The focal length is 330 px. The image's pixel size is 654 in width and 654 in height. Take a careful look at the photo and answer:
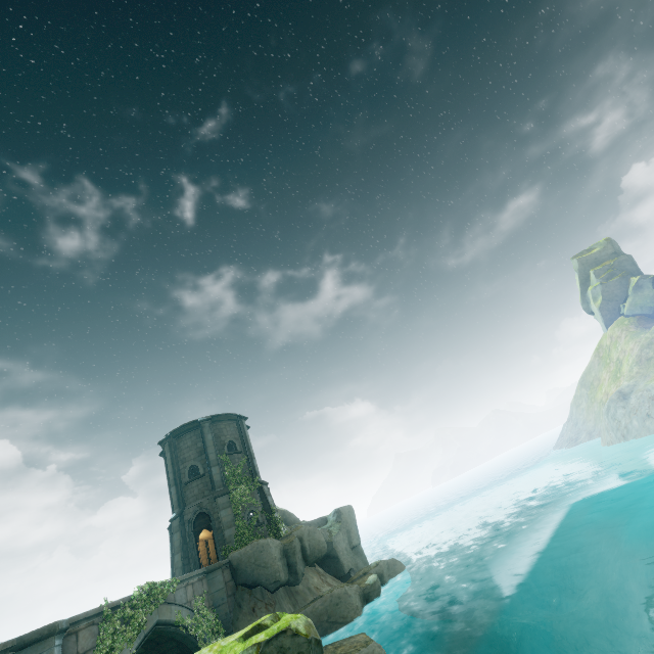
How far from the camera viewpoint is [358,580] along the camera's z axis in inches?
819

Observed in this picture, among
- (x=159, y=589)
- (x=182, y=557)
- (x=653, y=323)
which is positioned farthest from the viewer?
(x=653, y=323)

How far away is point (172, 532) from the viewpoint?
72.0 ft

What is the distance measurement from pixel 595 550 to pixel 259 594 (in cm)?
2642

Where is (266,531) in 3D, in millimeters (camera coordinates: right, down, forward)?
(-4242, 14293, 22812)

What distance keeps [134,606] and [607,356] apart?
62101 millimetres

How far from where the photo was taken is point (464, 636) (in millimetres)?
21641

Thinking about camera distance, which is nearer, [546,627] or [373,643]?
[373,643]

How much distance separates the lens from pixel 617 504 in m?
27.6

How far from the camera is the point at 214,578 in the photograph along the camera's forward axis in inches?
674

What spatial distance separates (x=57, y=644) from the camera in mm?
9656

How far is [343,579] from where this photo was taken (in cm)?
2266

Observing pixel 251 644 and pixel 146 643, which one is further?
pixel 146 643

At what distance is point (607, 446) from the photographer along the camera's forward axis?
107 feet

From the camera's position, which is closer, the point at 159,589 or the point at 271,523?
the point at 159,589

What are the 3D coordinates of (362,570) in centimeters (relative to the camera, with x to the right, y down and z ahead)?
(237, 1635, 2194)

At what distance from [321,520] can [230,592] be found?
10975 millimetres

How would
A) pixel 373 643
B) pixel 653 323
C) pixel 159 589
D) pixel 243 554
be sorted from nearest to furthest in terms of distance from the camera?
pixel 373 643 → pixel 159 589 → pixel 243 554 → pixel 653 323

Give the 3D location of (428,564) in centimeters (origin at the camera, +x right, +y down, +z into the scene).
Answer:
(1710, 3996, 5500)

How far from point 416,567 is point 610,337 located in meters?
50.1

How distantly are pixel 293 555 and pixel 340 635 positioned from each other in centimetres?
483

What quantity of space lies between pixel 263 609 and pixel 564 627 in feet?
64.9

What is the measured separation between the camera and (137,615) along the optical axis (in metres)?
12.2
